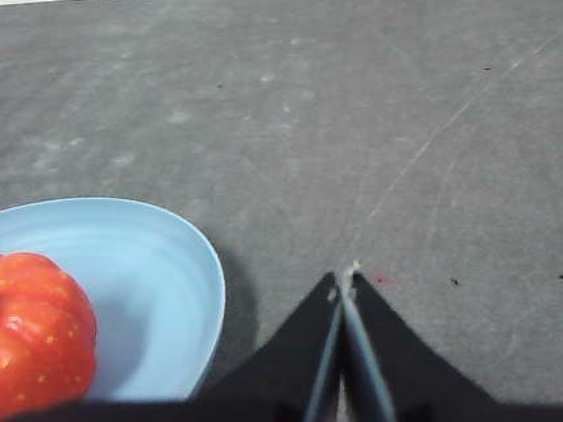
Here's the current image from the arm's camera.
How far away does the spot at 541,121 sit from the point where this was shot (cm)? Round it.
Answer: About 39 cm
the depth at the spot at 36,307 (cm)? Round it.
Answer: About 24 cm
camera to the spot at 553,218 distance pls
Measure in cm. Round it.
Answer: About 31 cm
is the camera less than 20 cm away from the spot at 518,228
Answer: No
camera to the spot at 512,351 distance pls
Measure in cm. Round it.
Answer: About 25 cm
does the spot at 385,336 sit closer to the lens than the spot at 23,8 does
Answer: Yes
